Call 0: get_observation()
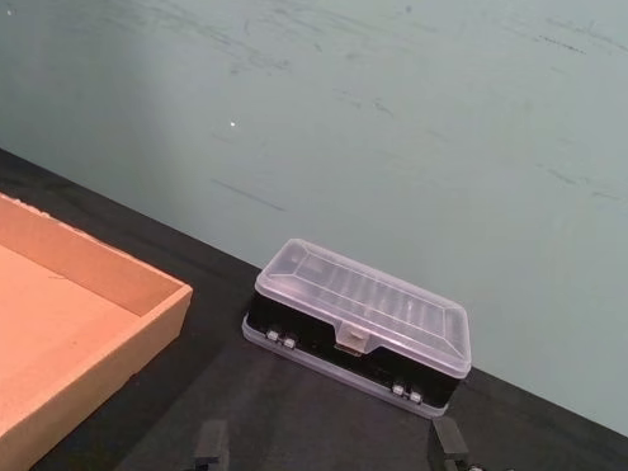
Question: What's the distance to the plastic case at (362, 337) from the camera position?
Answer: about 12.9 inches

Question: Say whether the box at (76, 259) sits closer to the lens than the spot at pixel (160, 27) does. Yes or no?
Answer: yes

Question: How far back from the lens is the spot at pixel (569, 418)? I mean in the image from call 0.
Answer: about 15.5 inches

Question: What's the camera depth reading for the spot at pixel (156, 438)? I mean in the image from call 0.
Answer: about 9.8 inches

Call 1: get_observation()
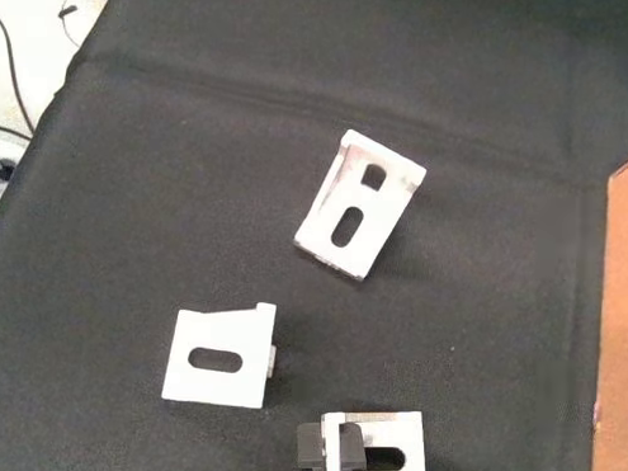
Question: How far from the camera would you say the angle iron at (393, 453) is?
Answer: about 6.5 inches

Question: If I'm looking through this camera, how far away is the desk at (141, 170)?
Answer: about 9.0 inches

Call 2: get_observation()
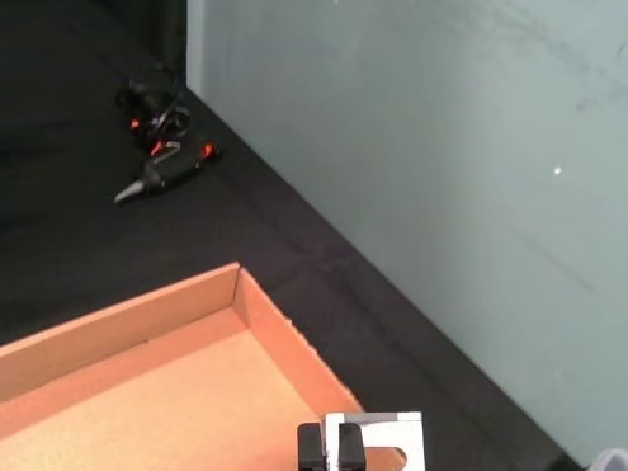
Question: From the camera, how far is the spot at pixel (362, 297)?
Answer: about 15.6 inches

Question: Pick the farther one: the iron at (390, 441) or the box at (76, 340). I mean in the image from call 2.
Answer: the box

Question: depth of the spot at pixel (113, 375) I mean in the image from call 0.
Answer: about 9.9 inches

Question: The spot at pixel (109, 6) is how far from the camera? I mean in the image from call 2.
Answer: about 33.2 inches

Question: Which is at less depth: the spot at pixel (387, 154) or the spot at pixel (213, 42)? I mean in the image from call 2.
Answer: the spot at pixel (387, 154)

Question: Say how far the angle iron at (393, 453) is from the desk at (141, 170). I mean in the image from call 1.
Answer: about 6.4 inches

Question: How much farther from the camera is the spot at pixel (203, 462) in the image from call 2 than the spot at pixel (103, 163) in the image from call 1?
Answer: 1.6 inches

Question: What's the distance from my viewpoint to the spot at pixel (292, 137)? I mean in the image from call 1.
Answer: about 9.6 inches

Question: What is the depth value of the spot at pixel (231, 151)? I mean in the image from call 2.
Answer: about 19.7 inches

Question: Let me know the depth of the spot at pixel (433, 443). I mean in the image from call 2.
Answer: about 12.5 inches

